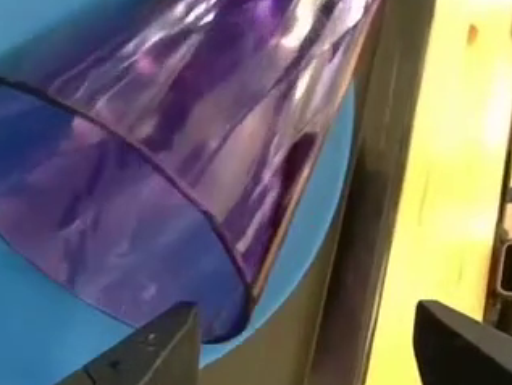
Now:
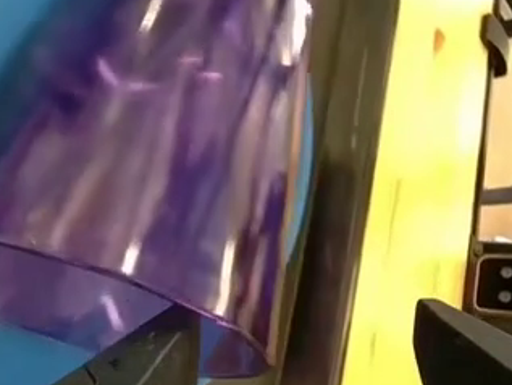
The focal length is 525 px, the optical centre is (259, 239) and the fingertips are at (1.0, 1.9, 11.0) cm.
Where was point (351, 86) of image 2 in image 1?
[384, 83]
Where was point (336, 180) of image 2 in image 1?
[368, 192]
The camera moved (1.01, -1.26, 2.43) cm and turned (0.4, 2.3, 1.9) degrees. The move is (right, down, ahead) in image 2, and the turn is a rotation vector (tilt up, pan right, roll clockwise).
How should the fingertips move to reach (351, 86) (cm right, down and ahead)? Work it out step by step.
Same point in image 1: (384, 83)
Lens distortion: small
Corrected for the turn = (384, 83) rotated by (-0.4, -2.3, -1.9) degrees = (357, 85)
Shift in x = 357 - 351 = 6 px, too small to triangulate
Depth by eye: about 28.2 cm
Right of the camera = (x - centre x) * depth / focal length = (351 - 259) * 28.2 / 525 = 4.9 cm
Down from the camera = (y - centre y) * depth / focal length = (86 - 239) * 28.2 / 525 = -8.2 cm
From the fingertips = (right, down, depth) - fingertips = (4.9, -8.2, 28.2) - (1.0, 1.9, 11.0) = (3.9, -10.1, 17.2) cm
If I closed now, would that point be between the fingertips? no
